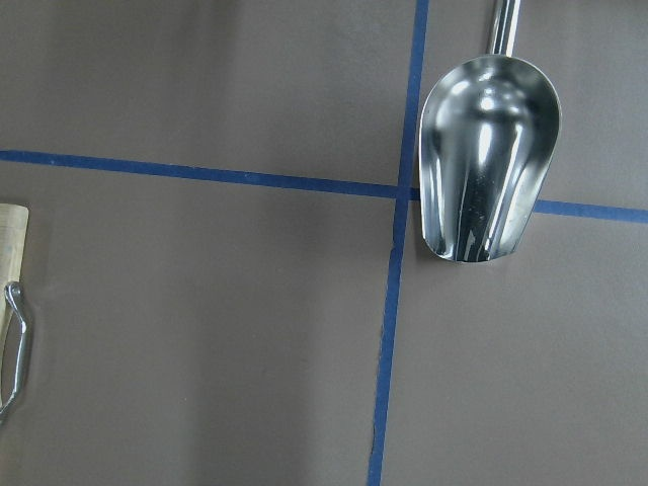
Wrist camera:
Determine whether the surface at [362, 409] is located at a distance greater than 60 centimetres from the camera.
no
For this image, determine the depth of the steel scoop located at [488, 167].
34 centimetres, roughly.
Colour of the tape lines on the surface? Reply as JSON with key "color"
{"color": "blue"}
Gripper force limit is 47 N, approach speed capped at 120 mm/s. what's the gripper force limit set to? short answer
47 N
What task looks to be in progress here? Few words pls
unclear, maybe picking up a scoop
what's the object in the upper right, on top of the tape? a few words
a shiny metal scoop
